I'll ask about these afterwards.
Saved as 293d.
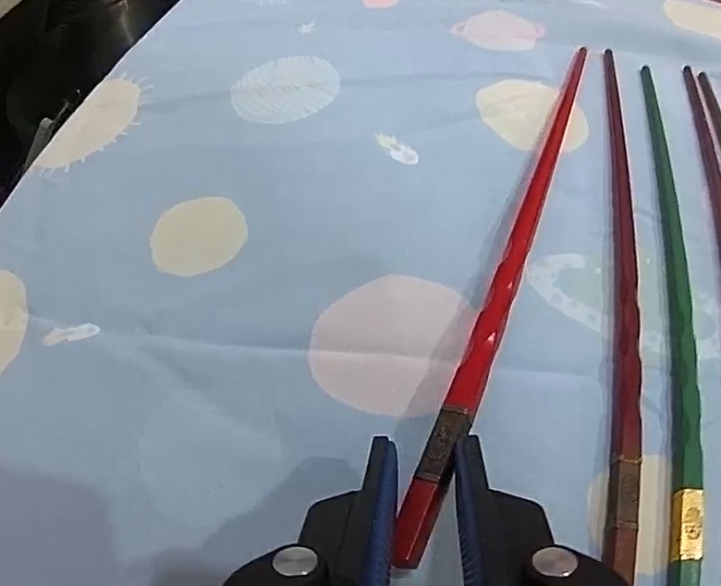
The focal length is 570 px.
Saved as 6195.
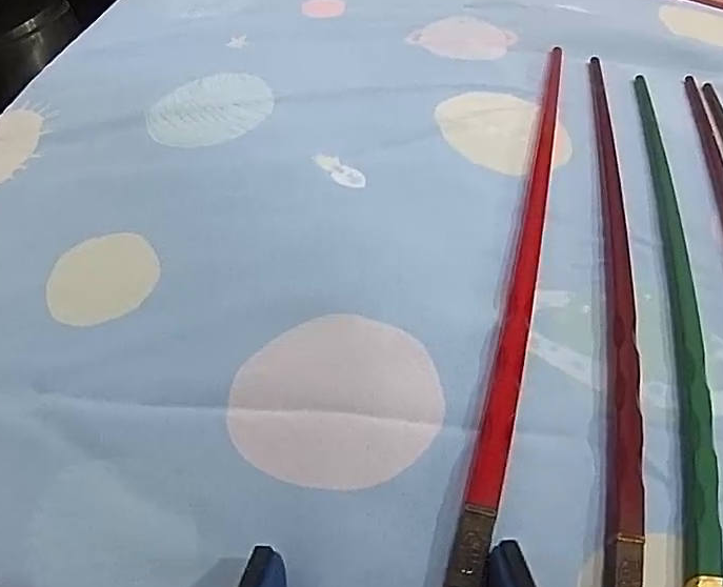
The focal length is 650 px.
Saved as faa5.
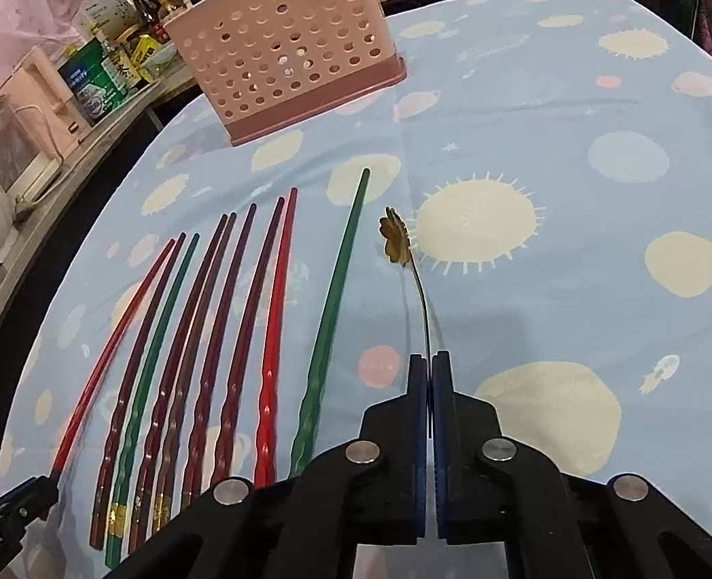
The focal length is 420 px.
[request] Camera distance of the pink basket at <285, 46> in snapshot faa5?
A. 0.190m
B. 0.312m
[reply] B
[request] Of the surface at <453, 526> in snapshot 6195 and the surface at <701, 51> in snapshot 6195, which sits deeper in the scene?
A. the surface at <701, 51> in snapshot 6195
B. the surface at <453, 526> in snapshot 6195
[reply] A
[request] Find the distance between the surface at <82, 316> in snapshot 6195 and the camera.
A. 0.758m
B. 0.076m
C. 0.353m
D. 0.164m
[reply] D
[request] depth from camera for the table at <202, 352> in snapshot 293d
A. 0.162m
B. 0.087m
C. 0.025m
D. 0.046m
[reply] A
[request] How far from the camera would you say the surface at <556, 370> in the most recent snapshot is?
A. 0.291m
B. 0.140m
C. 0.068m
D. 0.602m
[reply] B
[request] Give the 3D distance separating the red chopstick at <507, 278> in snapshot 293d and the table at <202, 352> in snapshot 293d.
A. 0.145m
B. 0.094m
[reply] B
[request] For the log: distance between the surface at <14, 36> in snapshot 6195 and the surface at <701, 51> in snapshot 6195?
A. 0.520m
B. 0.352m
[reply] A
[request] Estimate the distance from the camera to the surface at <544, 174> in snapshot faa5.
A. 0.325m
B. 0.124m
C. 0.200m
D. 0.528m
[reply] C
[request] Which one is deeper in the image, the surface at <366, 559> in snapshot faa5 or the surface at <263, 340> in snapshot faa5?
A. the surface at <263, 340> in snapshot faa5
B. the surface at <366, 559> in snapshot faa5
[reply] A
